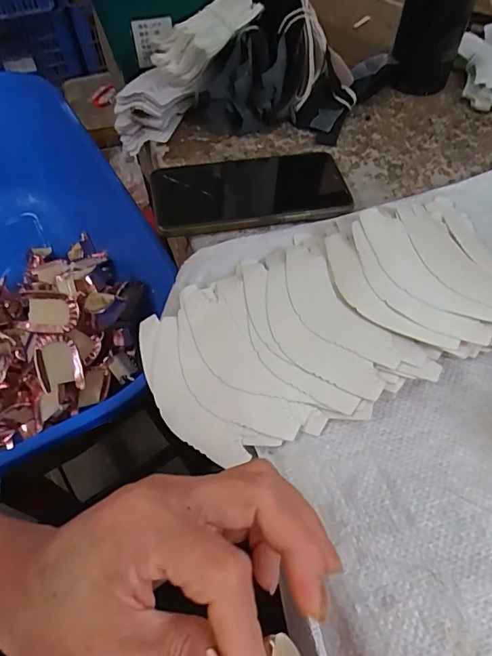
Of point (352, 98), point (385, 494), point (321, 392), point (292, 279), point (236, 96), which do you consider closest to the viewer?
point (385, 494)

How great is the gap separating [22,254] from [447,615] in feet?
2.214

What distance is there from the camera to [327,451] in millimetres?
268

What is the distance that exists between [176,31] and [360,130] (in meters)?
0.199

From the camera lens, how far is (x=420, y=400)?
0.288 metres

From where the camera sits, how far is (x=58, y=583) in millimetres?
154

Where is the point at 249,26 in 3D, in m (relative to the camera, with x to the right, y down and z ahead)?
(0.003, -0.296, 0.446)

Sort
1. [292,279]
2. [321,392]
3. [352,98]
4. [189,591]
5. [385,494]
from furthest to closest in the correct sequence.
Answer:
[352,98]
[292,279]
[321,392]
[385,494]
[189,591]

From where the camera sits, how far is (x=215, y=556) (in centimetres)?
14.6

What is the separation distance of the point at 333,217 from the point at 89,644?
0.325m

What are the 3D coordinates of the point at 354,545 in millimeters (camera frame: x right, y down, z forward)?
(57, 114, 240)

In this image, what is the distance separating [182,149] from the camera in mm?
438

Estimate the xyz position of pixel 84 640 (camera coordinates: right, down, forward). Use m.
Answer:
(-0.053, 0.102, 0.149)

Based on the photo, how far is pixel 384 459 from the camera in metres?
0.264

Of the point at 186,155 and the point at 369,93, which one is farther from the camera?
the point at 369,93

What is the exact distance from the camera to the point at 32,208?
751 millimetres

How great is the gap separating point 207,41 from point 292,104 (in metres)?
0.096

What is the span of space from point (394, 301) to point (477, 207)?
0.162 metres

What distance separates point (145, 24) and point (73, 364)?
363 mm

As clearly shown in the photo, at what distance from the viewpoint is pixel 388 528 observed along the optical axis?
244 mm

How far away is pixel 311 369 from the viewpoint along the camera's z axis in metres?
0.285

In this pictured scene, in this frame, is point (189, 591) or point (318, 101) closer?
point (189, 591)

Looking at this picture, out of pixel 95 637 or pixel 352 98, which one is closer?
pixel 95 637
